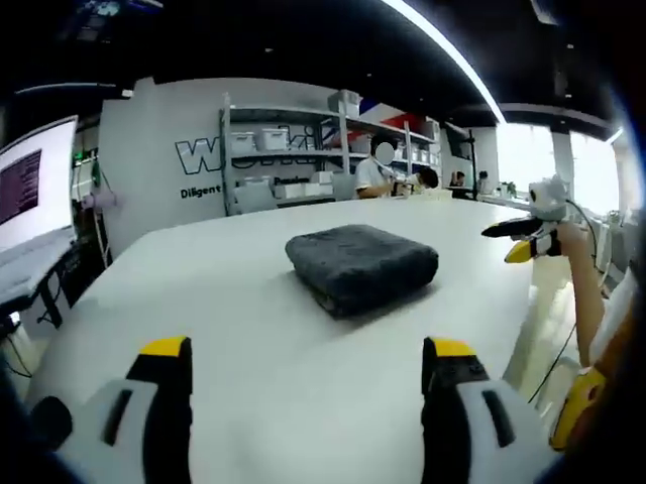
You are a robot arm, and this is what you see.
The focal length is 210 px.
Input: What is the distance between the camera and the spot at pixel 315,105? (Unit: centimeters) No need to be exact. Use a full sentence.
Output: The range from the camera to the spot at pixel 315,105 is 287 cm.
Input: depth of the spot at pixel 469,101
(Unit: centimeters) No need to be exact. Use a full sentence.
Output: The z-distance from the camera to the spot at pixel 469,101 is 307 cm.
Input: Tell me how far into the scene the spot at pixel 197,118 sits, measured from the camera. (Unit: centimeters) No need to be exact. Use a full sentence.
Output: From the viewpoint of this photo, the spot at pixel 197,118 is 195 cm away.
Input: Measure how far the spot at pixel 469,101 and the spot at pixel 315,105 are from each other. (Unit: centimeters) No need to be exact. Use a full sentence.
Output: Measured in 3D, the distance from the spot at pixel 469,101 to the spot at pixel 315,105 is 370 cm.
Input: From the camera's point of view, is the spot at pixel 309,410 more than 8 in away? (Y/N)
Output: N
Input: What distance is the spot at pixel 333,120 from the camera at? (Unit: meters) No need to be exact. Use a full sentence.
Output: The depth of the spot at pixel 333,120 is 2.69 m.
